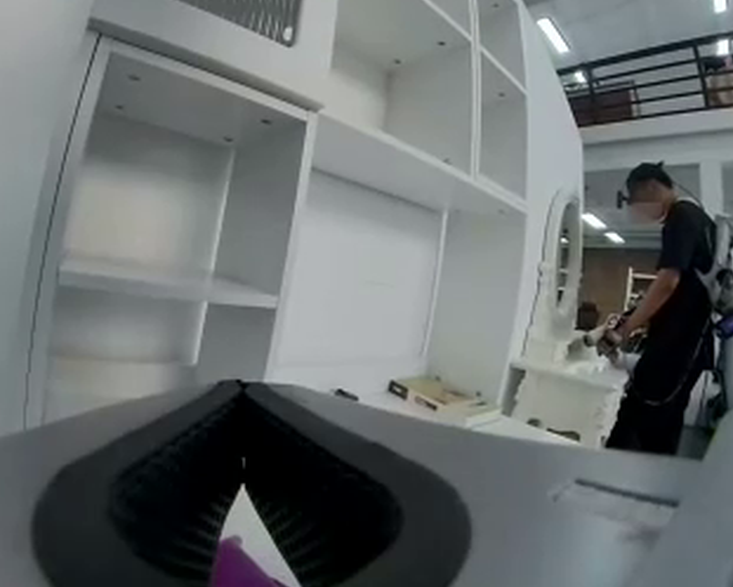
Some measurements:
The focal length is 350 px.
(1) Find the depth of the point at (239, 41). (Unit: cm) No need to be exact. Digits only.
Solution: 30
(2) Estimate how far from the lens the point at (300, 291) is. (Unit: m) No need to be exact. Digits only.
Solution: 0.75
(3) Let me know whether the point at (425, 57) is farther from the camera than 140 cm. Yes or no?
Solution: no
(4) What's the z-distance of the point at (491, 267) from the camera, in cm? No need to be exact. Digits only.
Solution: 98
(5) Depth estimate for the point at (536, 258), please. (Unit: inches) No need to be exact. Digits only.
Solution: 67
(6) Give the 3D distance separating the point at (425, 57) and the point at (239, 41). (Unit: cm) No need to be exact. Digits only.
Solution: 59
